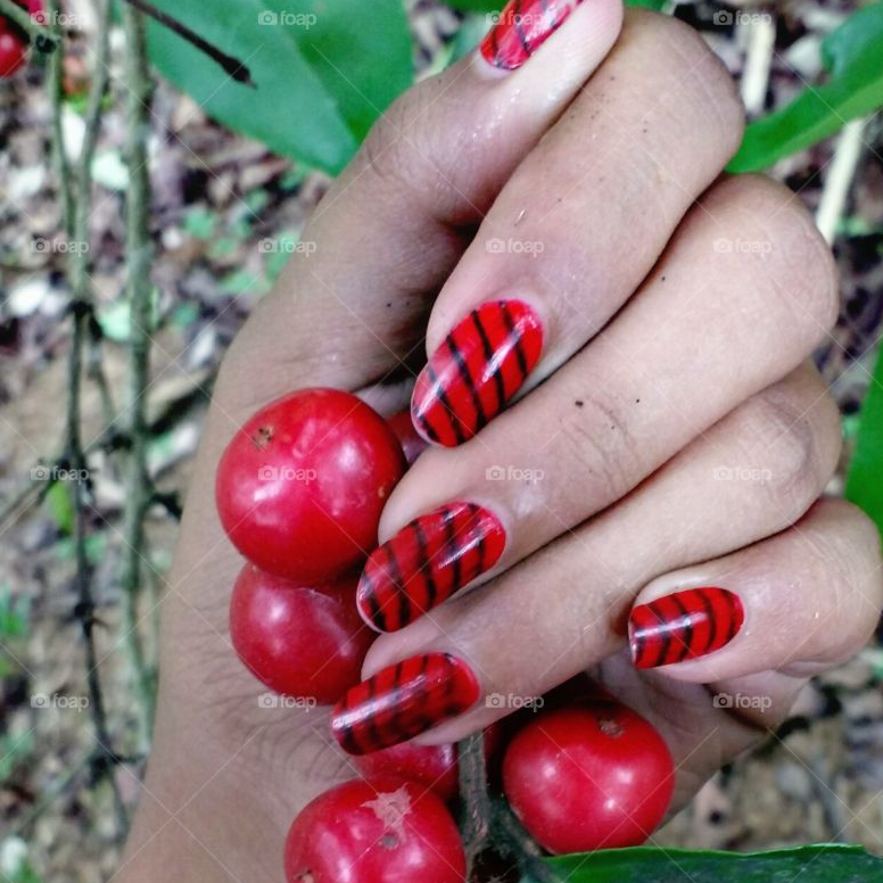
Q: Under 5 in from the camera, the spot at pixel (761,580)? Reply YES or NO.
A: NO
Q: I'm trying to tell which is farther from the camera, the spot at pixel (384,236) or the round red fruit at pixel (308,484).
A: spot at pixel (384,236)
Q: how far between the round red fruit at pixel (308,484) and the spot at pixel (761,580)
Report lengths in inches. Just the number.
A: 2
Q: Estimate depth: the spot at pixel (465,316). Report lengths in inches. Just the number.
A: 7
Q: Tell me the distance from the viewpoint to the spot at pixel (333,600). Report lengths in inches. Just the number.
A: 7
